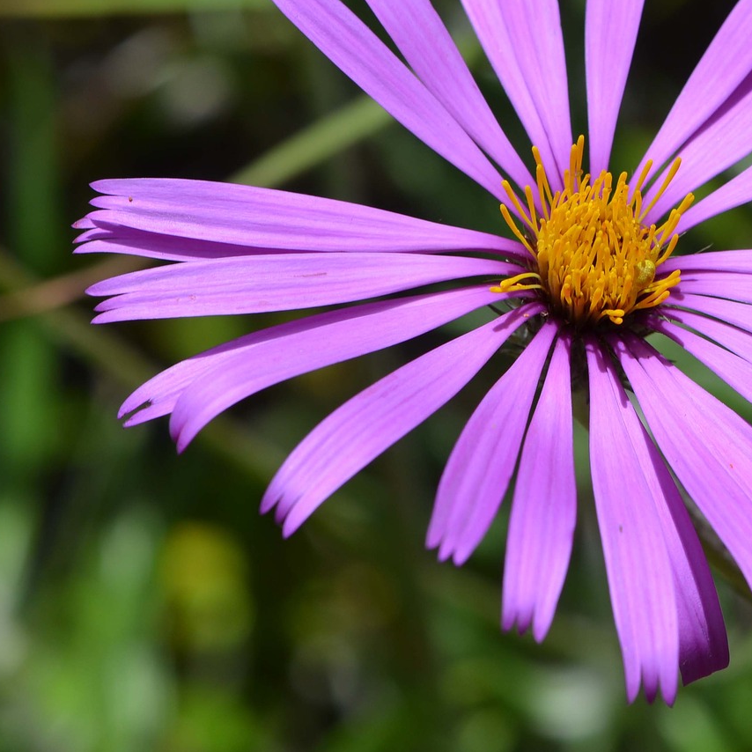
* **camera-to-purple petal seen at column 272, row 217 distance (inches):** 3.5
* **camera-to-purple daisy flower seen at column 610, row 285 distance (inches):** 3.9
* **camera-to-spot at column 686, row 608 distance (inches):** 3.2
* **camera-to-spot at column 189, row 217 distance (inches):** 3.4
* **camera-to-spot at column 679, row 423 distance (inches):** 3.6
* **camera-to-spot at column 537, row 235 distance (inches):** 4.0
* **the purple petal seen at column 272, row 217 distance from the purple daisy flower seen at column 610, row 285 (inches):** 0.7
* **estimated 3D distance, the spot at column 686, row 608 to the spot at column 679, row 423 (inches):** 0.4
